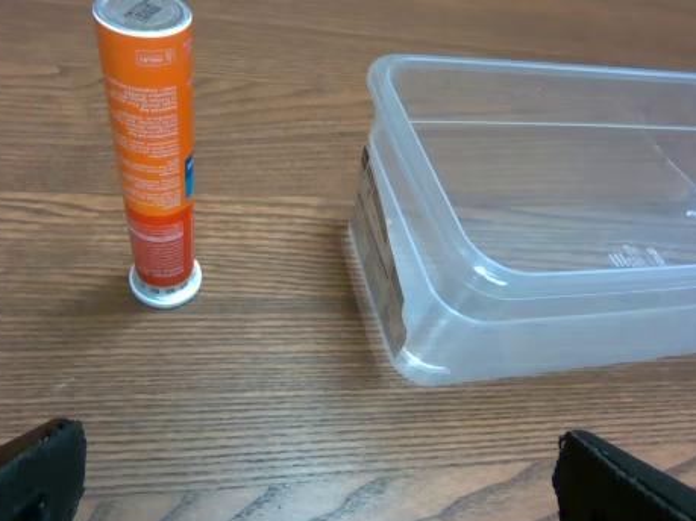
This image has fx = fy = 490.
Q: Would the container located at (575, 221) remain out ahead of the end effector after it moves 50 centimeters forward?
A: No.
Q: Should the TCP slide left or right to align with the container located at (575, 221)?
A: Right.
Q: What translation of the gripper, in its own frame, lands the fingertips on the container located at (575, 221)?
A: Right: 17.3 centimeters / down: 4.2 centimeters / forward: 24.2 centimeters.
